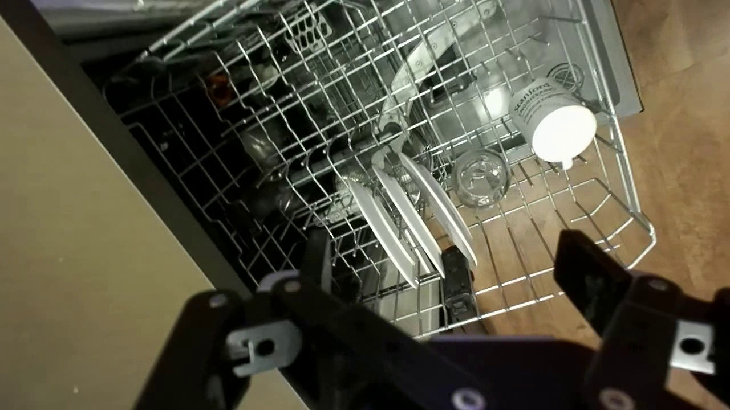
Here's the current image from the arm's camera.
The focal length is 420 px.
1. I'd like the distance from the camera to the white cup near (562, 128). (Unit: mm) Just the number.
527
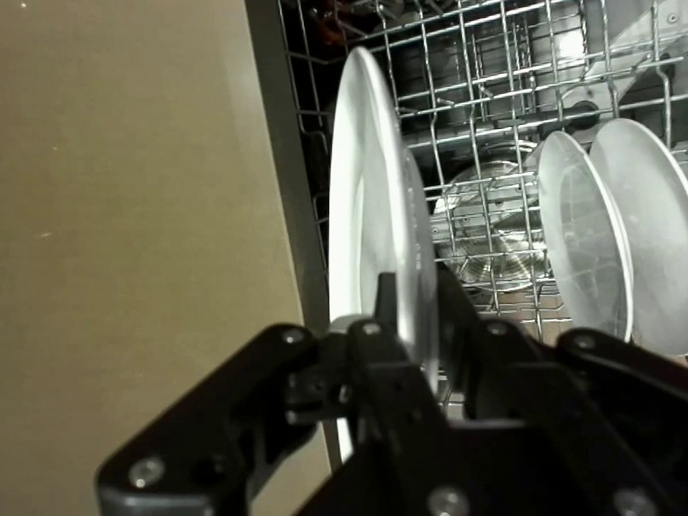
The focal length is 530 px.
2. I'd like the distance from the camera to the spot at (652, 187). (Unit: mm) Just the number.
401
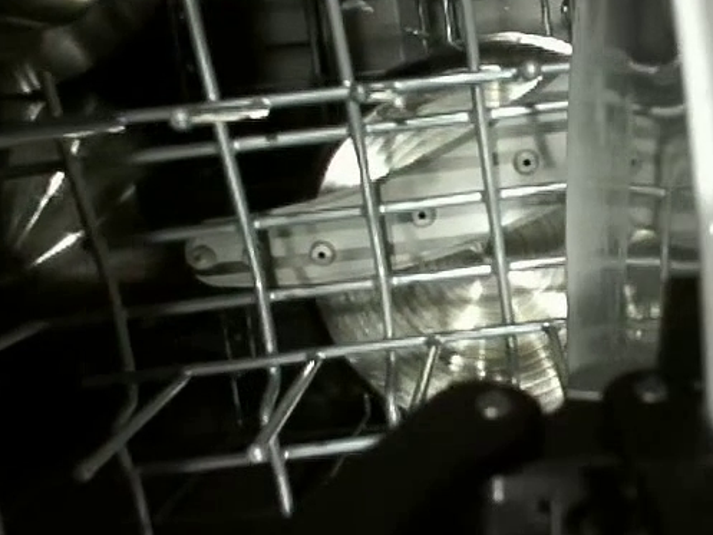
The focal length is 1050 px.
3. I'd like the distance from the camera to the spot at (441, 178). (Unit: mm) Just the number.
364
